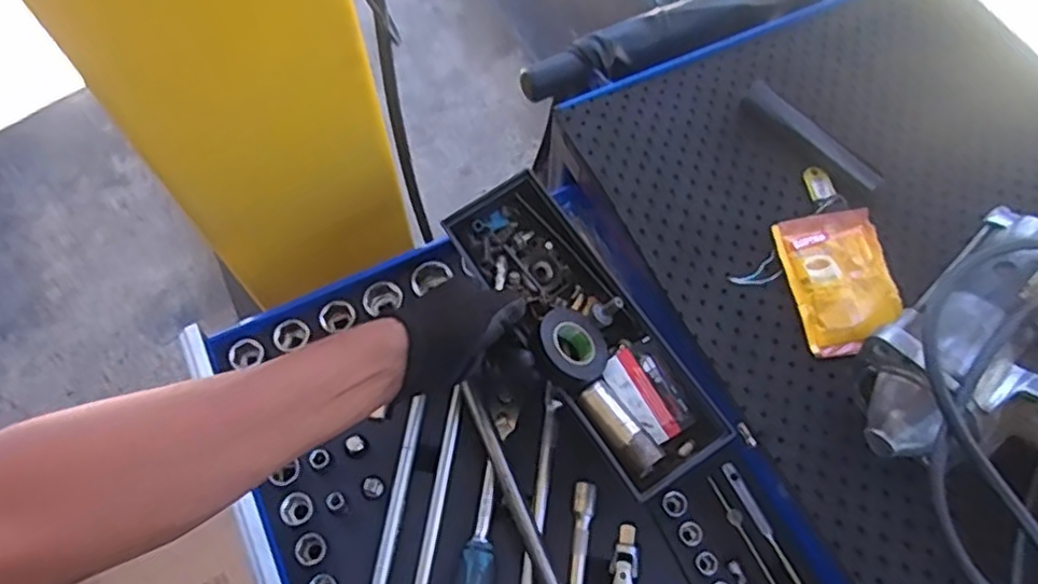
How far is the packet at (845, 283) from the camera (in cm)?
58.4
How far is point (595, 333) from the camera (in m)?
0.567
